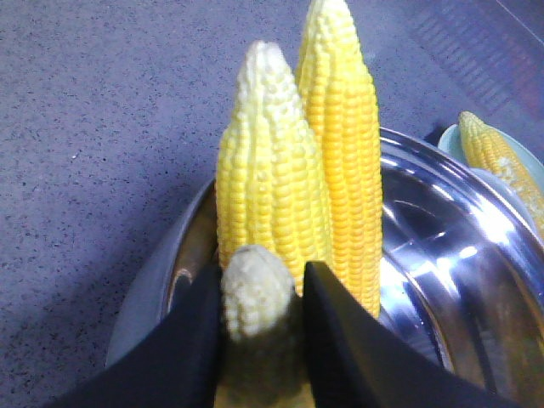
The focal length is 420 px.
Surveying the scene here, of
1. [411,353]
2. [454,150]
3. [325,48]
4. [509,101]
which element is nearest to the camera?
[411,353]

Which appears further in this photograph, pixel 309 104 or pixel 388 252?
pixel 388 252

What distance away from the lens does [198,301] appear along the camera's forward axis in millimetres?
93

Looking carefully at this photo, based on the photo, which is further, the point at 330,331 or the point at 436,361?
the point at 436,361

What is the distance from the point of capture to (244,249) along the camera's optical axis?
113 millimetres

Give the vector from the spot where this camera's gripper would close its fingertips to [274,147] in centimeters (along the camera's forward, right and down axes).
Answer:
(2.0, 0.4, -4.5)

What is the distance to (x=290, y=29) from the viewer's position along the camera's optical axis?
1.563 feet

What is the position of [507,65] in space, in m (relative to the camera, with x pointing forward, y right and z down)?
(0.666, 0.386, -0.200)

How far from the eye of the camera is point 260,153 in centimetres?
14.1

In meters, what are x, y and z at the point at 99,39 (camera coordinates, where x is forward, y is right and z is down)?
(0.358, -0.140, -0.129)

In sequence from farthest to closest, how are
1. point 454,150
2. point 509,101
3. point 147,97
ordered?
1. point 509,101
2. point 454,150
3. point 147,97

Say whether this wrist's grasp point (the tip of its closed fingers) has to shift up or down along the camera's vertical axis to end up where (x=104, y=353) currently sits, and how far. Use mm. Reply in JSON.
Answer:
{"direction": "down", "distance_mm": 65}

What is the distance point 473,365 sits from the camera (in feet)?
0.836

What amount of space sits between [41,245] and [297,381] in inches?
8.39

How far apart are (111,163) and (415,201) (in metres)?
0.212

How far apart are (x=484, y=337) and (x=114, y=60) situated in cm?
34.0

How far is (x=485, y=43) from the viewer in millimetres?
670

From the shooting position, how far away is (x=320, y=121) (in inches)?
6.75

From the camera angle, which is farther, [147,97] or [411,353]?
[147,97]

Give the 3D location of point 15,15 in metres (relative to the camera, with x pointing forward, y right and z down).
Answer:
(0.334, -0.198, -0.140)

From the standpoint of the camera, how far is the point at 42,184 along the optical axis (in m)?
0.280

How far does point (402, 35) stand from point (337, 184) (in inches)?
18.71

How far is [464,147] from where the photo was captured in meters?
0.460

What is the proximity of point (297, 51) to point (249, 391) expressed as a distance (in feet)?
1.347

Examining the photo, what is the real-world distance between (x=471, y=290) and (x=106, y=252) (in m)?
0.234

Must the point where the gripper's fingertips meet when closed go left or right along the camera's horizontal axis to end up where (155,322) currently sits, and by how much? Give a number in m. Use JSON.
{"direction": "left", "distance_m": 0.037}

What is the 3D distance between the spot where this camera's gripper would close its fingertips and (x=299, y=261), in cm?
3.7
